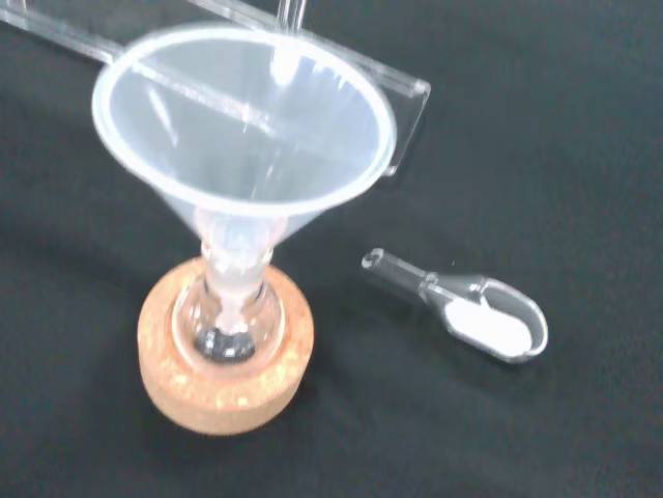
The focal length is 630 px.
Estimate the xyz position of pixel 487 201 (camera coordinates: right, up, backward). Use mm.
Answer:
(99, 31, -410)

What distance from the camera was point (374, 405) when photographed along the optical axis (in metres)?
0.312

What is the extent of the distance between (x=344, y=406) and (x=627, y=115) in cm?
34.4

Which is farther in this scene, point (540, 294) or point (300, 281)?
point (540, 294)

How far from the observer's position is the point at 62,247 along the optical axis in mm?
324

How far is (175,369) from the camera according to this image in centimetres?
26.9

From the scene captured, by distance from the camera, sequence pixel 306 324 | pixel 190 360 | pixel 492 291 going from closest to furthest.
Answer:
1. pixel 190 360
2. pixel 306 324
3. pixel 492 291

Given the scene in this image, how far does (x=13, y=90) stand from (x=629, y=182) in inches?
16.03

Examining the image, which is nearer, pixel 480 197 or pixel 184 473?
pixel 184 473

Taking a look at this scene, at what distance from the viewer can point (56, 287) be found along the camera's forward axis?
0.311 m

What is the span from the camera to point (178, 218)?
350 millimetres

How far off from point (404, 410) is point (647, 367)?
151mm

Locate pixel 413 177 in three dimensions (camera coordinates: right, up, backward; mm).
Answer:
(51, 47, -408)

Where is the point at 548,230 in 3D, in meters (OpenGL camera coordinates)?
(0.137, 0.012, -0.408)

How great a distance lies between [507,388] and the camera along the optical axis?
13.16 inches

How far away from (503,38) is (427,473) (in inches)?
14.55

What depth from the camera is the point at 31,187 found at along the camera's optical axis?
34.0cm

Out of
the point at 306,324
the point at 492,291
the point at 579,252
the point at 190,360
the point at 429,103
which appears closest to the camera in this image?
the point at 190,360

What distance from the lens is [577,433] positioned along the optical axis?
328 millimetres

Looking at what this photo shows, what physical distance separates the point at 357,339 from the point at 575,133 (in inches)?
10.05

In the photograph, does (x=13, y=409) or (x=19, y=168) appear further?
(x=19, y=168)

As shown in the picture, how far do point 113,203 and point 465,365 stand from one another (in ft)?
0.684

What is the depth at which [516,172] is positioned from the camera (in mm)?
433
